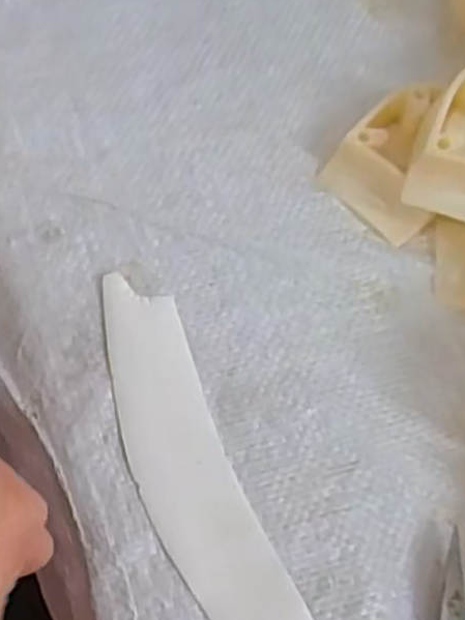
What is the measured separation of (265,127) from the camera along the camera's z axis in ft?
1.092

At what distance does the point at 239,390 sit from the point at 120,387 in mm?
44

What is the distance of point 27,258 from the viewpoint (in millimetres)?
290

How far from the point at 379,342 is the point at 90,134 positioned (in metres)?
0.144

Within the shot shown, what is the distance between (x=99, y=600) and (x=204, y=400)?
0.080m

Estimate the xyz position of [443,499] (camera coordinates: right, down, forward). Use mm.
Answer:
(74, 68, 277)

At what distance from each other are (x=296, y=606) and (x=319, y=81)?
221mm

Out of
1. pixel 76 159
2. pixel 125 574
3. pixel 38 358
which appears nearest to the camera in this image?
pixel 125 574

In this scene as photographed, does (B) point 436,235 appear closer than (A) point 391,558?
No

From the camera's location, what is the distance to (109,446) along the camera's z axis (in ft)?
0.874

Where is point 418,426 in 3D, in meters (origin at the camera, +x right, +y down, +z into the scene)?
(0.068, 0.044, 0.287)

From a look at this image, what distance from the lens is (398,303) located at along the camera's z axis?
30.7 cm

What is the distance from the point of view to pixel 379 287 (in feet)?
1.011

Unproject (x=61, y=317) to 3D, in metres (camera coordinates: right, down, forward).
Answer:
(-0.065, 0.003, 0.282)

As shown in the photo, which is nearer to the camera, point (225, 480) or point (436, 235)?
point (225, 480)

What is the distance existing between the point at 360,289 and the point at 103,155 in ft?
0.385

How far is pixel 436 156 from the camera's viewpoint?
0.296m

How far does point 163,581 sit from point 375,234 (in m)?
0.160

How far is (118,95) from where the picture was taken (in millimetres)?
325

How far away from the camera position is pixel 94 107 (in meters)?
0.321

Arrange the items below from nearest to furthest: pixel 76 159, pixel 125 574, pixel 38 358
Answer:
pixel 125 574 < pixel 38 358 < pixel 76 159

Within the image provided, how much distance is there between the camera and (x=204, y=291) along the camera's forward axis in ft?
0.971

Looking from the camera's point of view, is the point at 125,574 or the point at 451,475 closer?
the point at 125,574
